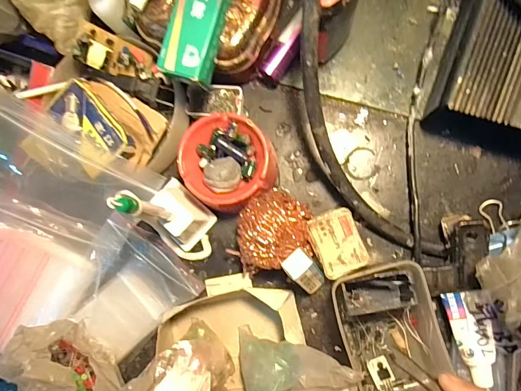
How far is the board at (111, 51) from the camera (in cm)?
34.4
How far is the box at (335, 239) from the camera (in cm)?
33.3
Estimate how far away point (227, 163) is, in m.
0.31
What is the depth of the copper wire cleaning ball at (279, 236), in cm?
32.4
